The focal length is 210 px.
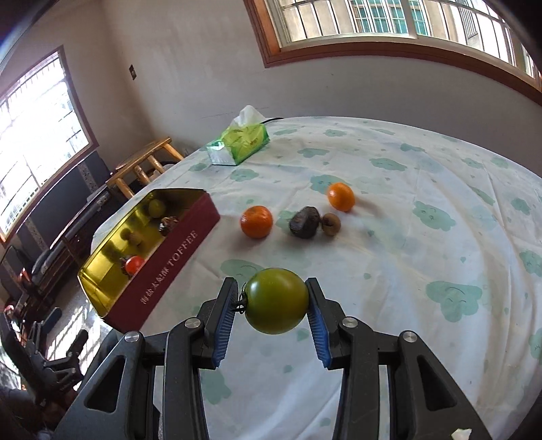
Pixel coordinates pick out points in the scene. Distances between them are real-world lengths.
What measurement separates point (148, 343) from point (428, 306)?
0.701 feet

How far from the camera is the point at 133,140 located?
2.160 m

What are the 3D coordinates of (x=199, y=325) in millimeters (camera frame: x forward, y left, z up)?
(73, 28, -38)

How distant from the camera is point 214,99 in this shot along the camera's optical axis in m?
1.246

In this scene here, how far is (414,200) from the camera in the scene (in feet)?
0.792

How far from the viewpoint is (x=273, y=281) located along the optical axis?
0.098 meters

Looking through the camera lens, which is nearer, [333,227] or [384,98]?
[333,227]

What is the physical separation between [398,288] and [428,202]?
151 millimetres

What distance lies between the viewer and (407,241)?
20.1cm

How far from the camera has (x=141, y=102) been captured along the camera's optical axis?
1848mm

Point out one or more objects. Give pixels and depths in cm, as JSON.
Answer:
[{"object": "dark fruit", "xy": [304, 222], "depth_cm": 23.2}, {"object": "green tissue box", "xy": [238, 144], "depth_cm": 43.1}, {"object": "brown fruit", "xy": [331, 224], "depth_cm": 22.7}, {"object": "red tin", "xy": [176, 258], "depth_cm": 25.2}, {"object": "green tomato", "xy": [276, 304], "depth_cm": 9.3}]

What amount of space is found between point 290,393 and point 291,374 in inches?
0.69

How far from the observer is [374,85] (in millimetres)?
645

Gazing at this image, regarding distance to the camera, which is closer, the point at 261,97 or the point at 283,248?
the point at 283,248

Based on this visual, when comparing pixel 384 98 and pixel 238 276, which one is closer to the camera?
pixel 238 276

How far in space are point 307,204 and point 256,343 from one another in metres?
0.196

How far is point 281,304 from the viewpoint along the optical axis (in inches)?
3.66

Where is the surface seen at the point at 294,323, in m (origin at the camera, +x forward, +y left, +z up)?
(0.097, -0.012, -0.047)
